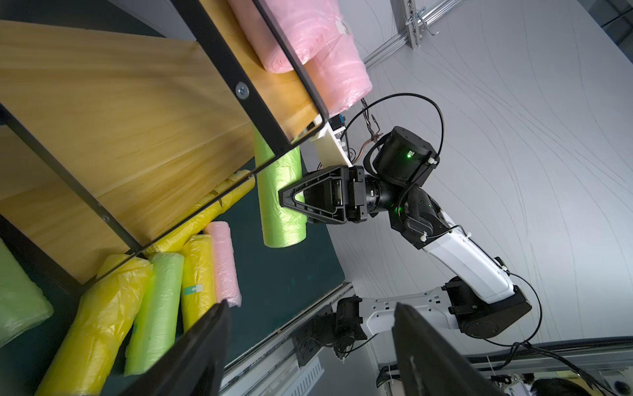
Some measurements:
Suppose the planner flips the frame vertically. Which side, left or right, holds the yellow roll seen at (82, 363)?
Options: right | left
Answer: left
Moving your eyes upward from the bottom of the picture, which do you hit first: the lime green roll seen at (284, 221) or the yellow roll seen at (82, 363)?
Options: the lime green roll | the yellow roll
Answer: the yellow roll
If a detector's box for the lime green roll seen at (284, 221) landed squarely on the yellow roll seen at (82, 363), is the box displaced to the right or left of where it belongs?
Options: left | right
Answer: left
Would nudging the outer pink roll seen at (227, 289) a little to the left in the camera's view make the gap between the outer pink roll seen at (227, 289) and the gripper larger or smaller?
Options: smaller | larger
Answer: larger
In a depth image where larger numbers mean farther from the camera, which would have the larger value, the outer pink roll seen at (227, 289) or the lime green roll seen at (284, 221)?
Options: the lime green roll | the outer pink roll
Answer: the outer pink roll
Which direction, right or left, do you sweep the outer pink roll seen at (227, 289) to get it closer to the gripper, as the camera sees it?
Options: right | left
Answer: right
